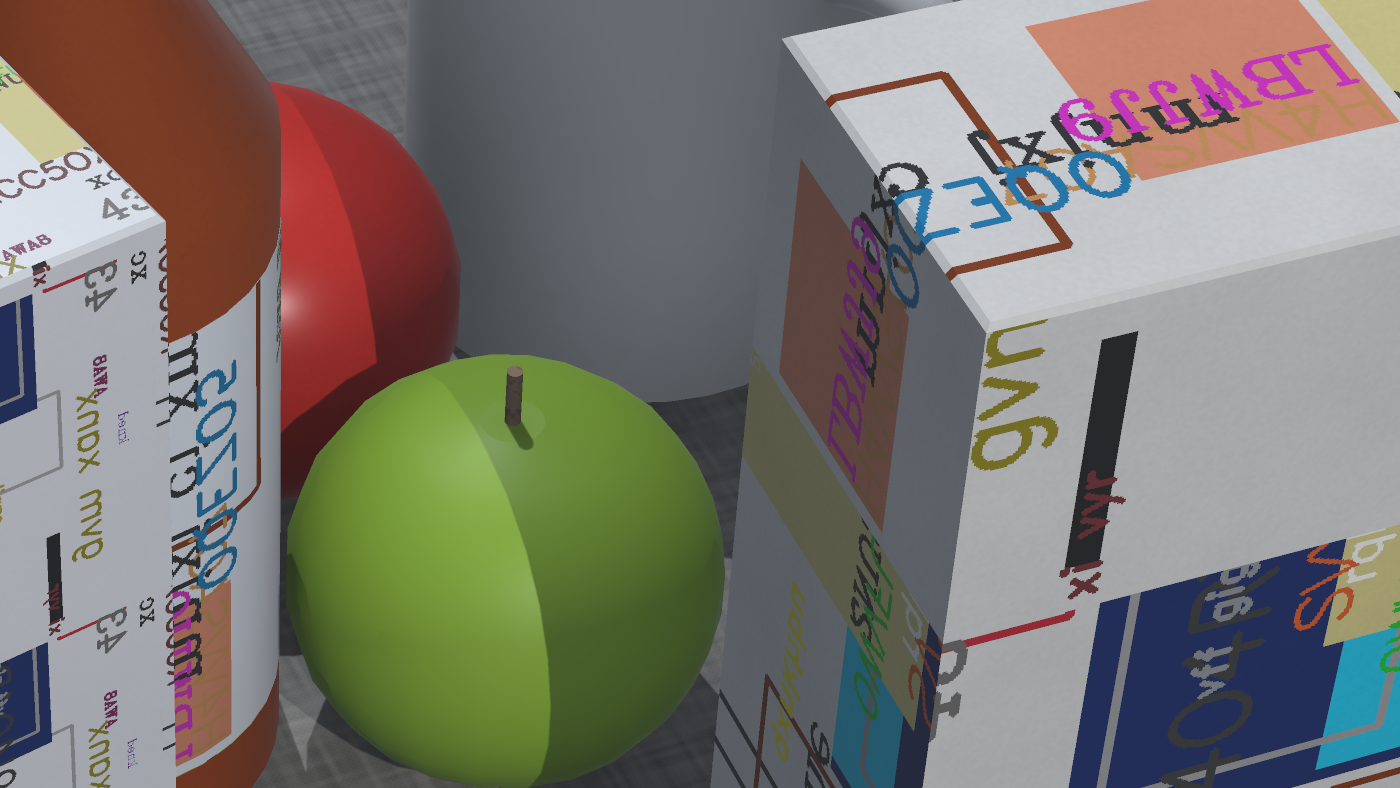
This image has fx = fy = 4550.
From the mug seen at x=608, y=173, how far is the surface at x=52, y=665, in cm? Just the number.
Answer:
19.3
From the surface at x=287, y=204, how far is the surface at x=1093, y=442, in cm? Just the number.
Answer:
23.9
From the surface at x=238, y=513, how far is the surface at x=1309, y=209, in cm? Just the number.
Answer:
21.3
From the surface at x=474, y=647, how far is the surface at x=98, y=542, in cm? Just the number.
Answer:
10.6
What's the distance from my viewpoint to the surface at x=98, y=542, in cm? Just the number.
Answer:
59.4
